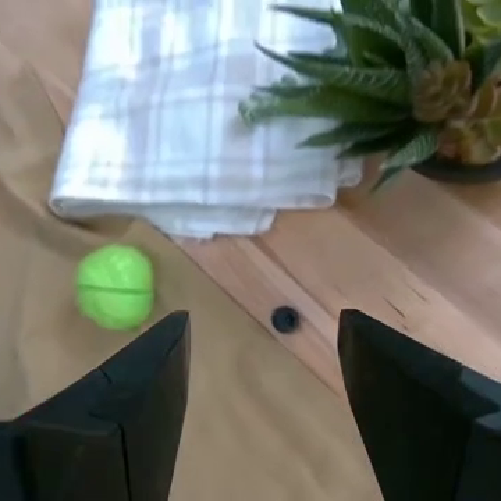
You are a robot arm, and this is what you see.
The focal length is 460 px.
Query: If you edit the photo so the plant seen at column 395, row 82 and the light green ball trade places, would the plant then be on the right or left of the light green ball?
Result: left
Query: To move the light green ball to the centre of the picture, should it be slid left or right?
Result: right
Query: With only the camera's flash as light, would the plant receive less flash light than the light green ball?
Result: no
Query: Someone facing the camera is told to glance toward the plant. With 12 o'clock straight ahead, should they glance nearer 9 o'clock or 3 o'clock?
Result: 9 o'clock
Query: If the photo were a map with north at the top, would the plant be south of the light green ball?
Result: no
